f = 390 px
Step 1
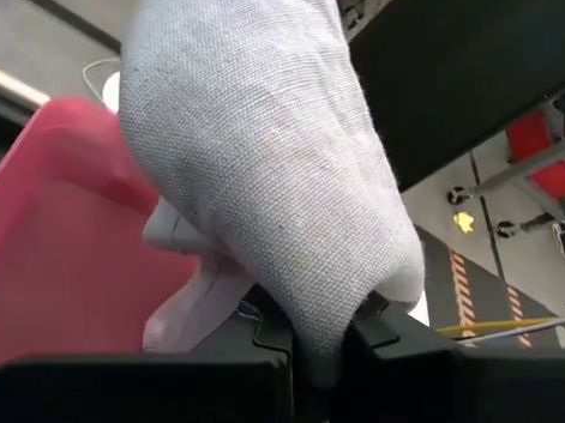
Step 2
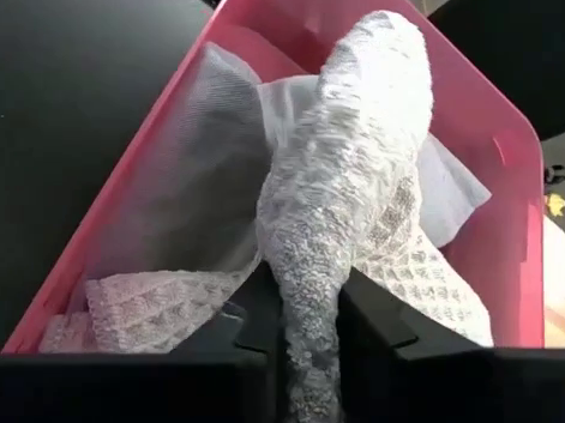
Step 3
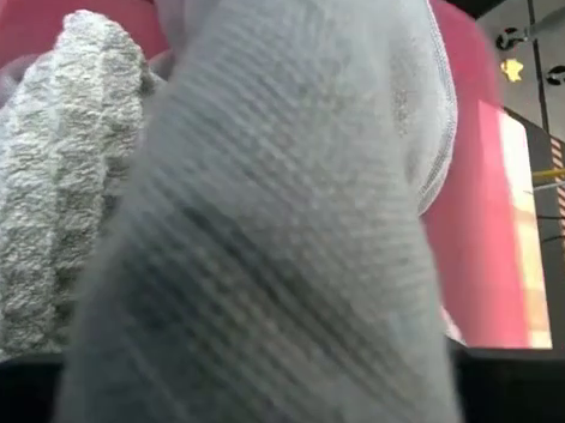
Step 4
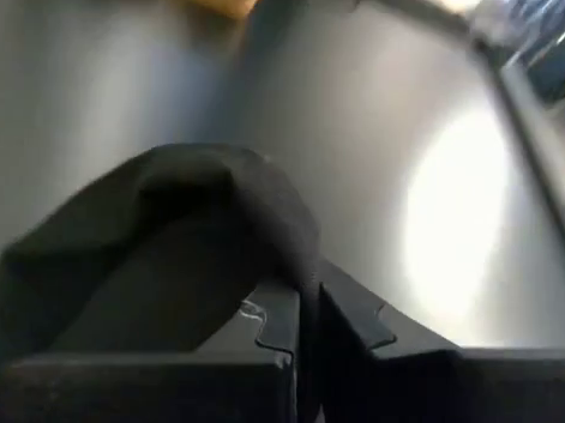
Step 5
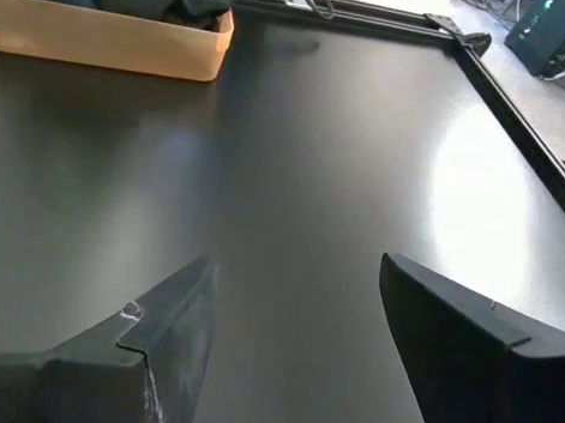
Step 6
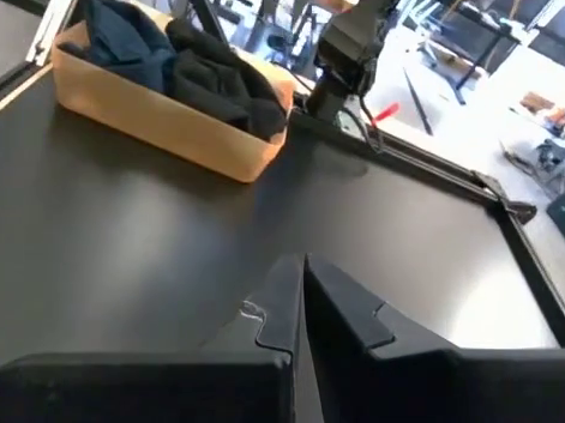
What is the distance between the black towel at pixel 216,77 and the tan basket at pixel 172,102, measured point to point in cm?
about 7.0 centimeters

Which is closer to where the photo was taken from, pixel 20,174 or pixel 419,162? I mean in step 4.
pixel 20,174

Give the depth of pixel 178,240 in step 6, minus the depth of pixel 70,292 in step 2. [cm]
22.8 centimeters

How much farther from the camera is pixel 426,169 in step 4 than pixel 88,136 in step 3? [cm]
38.1 centimeters

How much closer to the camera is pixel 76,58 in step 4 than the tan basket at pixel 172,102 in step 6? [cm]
7.9 centimeters

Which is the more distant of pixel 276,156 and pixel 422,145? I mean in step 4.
pixel 422,145

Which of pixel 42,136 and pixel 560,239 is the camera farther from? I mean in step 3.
pixel 560,239

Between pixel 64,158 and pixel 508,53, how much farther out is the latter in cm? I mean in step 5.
about 267.0 centimeters

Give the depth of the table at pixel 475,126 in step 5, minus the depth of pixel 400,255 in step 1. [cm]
48.0 centimeters

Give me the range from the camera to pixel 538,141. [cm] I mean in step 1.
about 237.1 centimeters

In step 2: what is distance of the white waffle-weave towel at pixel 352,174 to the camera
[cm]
about 8.6 centimeters

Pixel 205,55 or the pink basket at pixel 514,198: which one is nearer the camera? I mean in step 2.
pixel 205,55

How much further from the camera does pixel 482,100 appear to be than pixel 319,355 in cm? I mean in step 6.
about 438.8 centimeters

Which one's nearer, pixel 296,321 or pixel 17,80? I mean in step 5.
pixel 296,321

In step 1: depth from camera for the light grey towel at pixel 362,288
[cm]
about 7.9 centimeters

